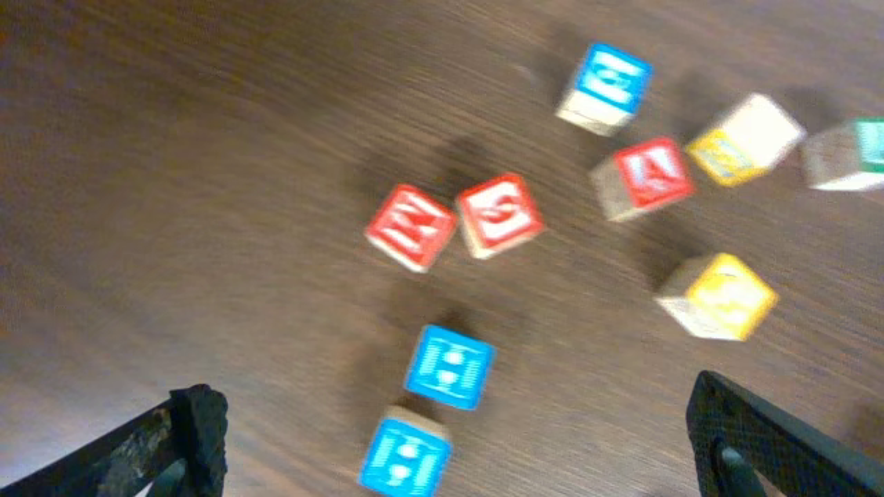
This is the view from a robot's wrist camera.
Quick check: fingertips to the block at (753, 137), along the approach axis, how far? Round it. The axial distance from the jaws to the block at (753, 137) is 16 cm.
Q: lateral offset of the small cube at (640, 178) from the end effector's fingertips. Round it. Compared with the fingertips, the small cube at (640, 178) sits off to the side by 10 cm right.
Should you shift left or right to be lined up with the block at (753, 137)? To grasp the block at (753, 137), the jaws have to slide right.
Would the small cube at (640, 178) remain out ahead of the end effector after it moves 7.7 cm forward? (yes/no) Yes
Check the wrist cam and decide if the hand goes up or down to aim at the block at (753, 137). Seen from the hand camera, aiming at the block at (753, 137) calls for a shift up.
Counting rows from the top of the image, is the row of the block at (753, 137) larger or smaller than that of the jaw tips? The row number is smaller for the block at (753, 137).
